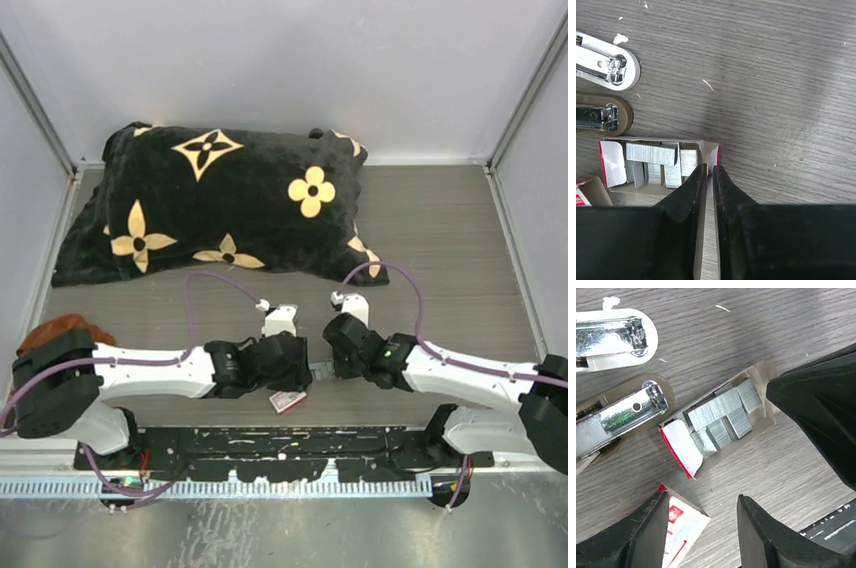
What's the sideways correction so the jaws line up with the red-and-white staple box located at (679,525)? Use inches.

left 0.5 inches

How far is the red-and-white staple box located at (679,525) from me, looking through this camera? Use inches.

6.9 inches

